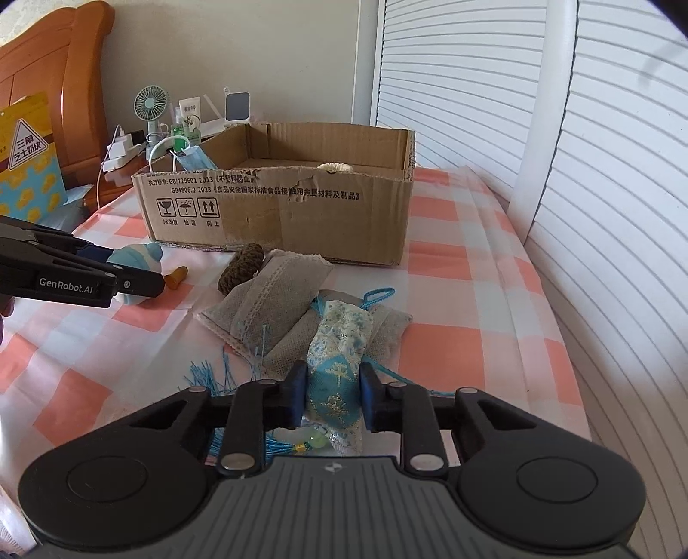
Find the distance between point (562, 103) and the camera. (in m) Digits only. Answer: 0.243
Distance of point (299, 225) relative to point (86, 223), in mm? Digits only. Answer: 319
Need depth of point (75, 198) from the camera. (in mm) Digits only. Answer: 611
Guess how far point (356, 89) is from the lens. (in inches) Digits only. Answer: 35.3
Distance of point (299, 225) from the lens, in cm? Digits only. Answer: 24.9
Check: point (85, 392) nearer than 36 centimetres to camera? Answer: Yes.
